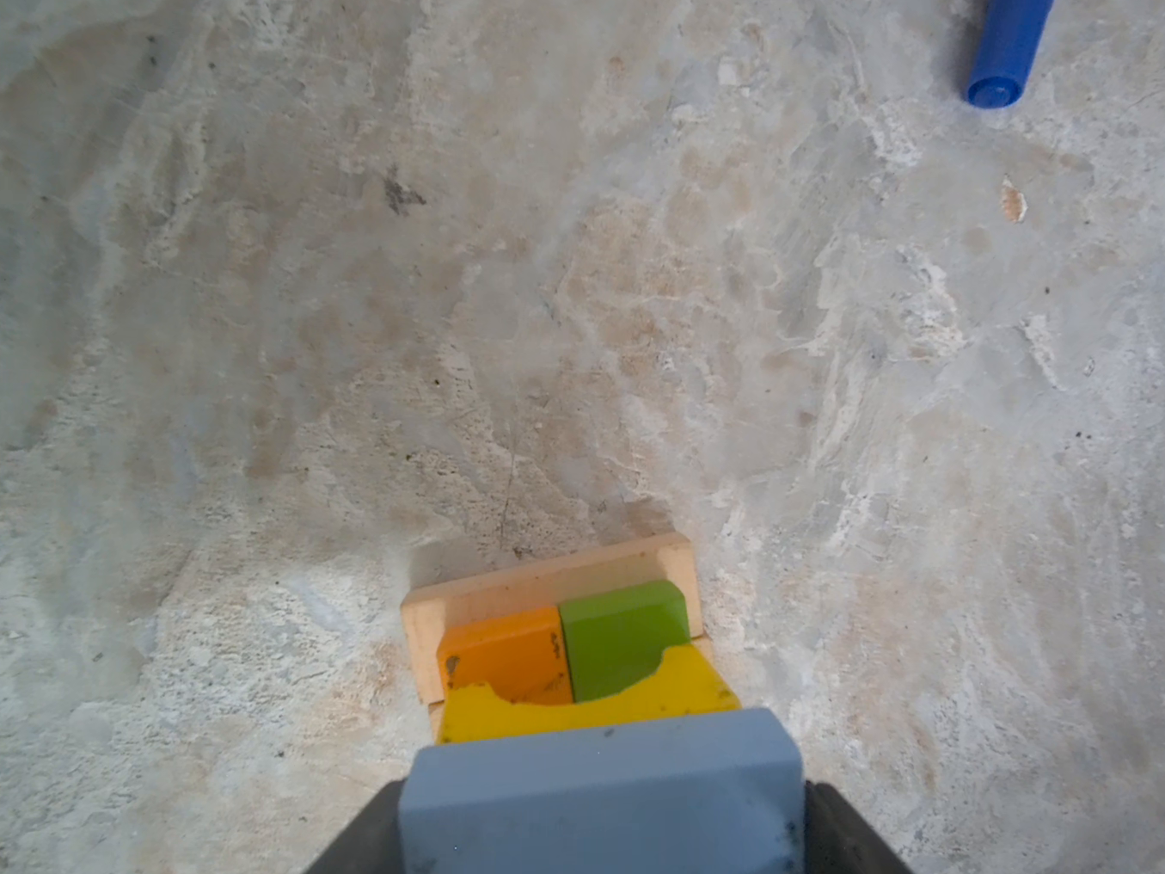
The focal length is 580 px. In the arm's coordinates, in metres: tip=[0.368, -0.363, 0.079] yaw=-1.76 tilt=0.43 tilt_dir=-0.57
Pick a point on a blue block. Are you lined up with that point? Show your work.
Blue block: at (603, 830)
Where the gripper would land: (597, 813)
Error right in the image ≈ 0.000 m
Error up in the image ≈ 0.000 m
Image right, in the arm's axes = (cos(yaw), sin(yaw)) = (cos(-1.76), sin(-1.76)) = (-0.188, -0.982)
Image up, in the arm's axes = (-sin(yaw), cos(yaw)) = (0.982, -0.188)
Move = error right × image right + error up × image up = 0.000 × (-0.188, -0.982) + 0.000 × (0.982, -0.188) = (0.000, 0.000) m
Goal = tip + move = (0.368, -0.363) + (0.000, 0.000) = (0.368, -0.363) m
Length of the move = √(0.000² + 0.000²) = 0.000 m
Lined up (within 0.02 m)? 0.000 < 0.02, so yes
